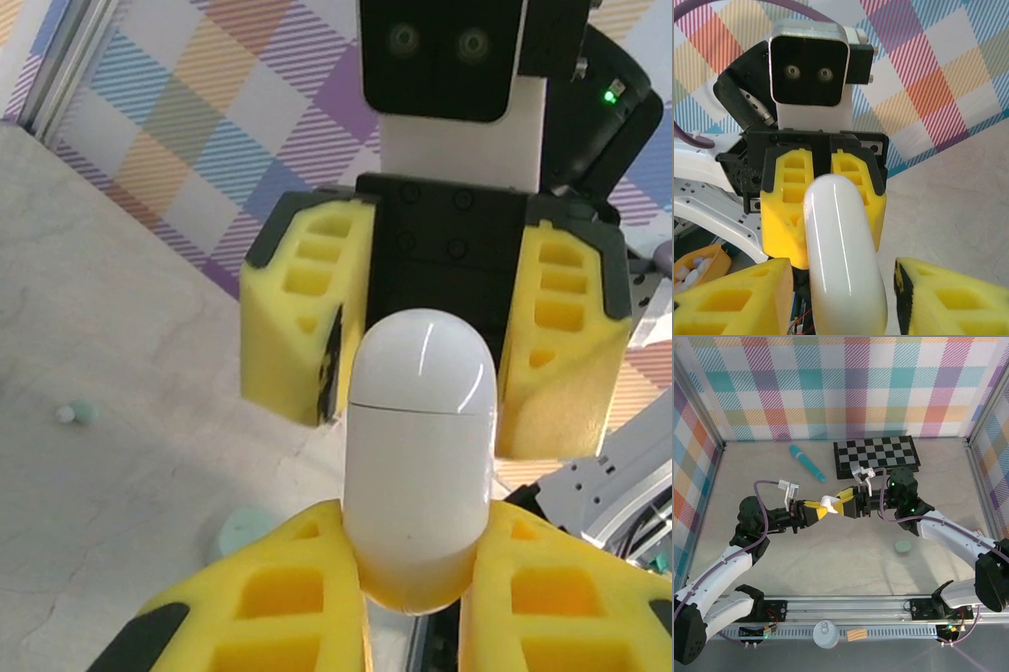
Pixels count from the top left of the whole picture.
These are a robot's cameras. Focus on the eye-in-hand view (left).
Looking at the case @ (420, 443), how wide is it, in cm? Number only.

2.1

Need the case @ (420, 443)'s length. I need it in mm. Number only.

43

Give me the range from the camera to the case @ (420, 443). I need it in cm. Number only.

7.5

